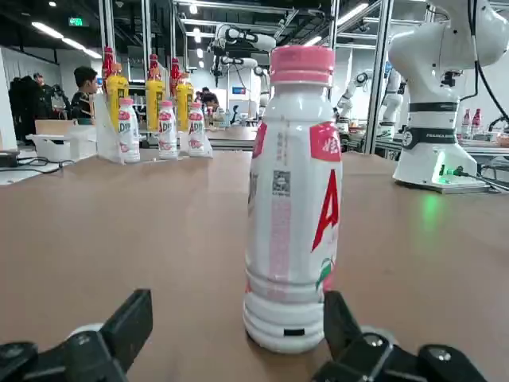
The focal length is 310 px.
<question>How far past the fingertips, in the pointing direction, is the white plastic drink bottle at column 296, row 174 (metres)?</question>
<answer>0.037 m.</answer>
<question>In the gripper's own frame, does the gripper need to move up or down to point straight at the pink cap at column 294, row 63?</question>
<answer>Up.</answer>
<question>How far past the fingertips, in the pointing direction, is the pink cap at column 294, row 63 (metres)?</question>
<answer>0.036 m.</answer>
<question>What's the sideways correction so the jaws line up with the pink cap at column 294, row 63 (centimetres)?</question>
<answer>Right by 3.0 cm.</answer>
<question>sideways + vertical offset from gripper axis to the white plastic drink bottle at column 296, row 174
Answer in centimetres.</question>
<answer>Right by 3.2 cm; up by 5.9 cm.</answer>
